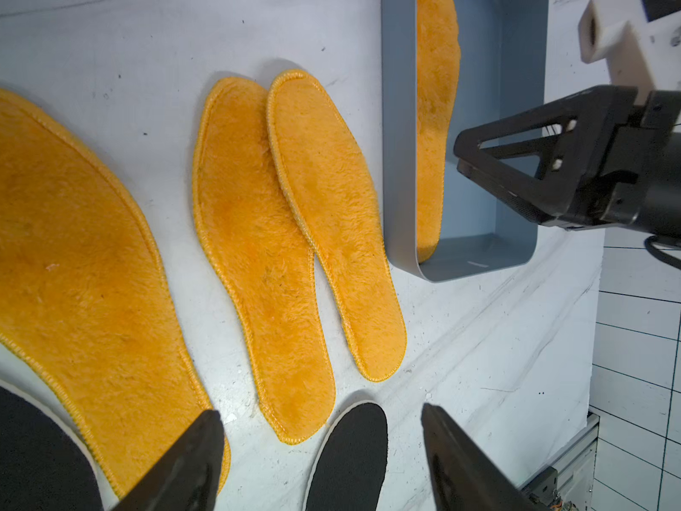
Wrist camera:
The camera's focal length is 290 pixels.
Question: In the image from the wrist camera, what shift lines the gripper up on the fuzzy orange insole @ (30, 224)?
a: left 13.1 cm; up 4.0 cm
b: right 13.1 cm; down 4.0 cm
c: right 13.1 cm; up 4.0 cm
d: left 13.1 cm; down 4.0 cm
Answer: a

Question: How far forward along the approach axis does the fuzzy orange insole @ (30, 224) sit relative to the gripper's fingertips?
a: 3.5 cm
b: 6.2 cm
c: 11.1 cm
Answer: b

